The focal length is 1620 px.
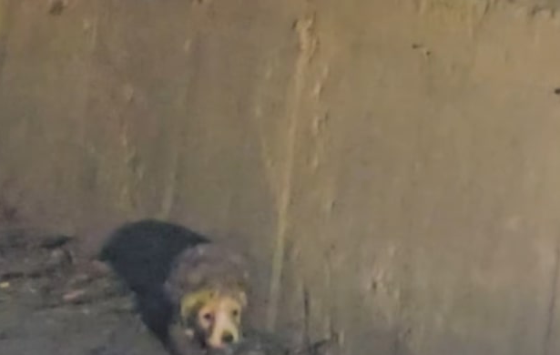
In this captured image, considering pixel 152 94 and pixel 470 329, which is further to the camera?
pixel 152 94

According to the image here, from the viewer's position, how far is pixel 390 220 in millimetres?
5150

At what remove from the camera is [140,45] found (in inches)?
235

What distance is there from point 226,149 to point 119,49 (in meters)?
0.67

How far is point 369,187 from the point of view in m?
5.22

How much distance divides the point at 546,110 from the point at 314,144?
37.6 inches

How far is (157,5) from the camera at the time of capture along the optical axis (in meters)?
5.90

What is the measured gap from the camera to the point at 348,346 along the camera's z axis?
5.33 metres

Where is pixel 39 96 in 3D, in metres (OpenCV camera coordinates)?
(-0.94, -0.32, 6.34)

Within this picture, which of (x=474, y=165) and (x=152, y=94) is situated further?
(x=152, y=94)

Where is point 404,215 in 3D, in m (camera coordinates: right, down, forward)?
(0.39, 0.12, 5.10)

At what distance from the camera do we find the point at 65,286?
5.93 meters

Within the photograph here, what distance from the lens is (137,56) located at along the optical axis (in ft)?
19.6

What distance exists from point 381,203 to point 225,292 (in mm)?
623

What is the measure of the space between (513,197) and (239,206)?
3.92 ft

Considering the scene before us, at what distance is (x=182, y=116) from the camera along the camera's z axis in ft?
19.1

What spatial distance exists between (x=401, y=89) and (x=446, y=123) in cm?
22

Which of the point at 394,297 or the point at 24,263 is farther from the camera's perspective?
the point at 24,263

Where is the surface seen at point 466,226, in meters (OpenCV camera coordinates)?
(0.56, 0.15, 4.91)

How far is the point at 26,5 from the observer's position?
21.0ft

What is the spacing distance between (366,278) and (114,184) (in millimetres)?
1277
